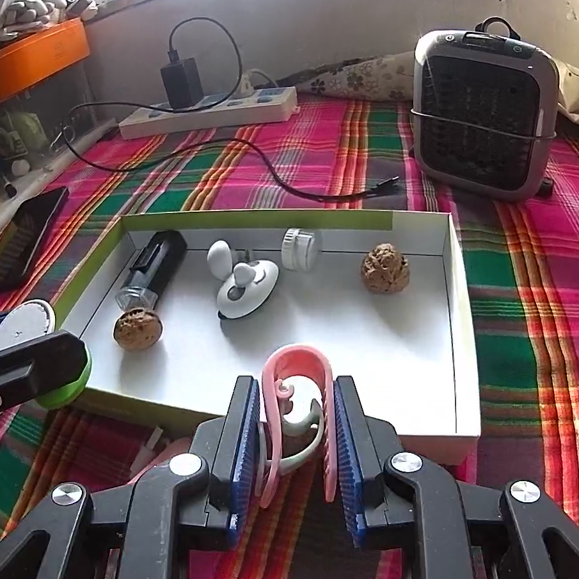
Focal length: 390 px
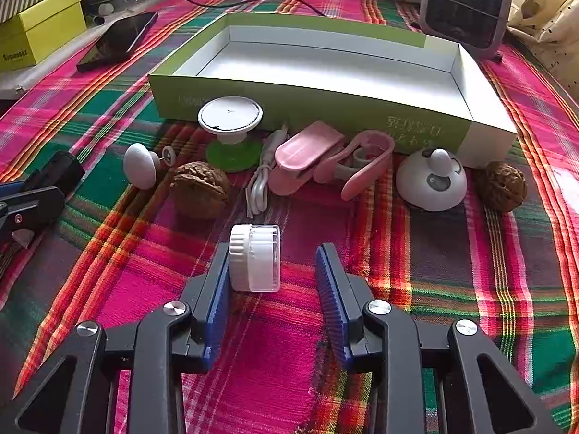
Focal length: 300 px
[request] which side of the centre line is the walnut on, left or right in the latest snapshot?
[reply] Left
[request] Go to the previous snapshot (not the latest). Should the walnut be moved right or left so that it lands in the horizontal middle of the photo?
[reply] Left
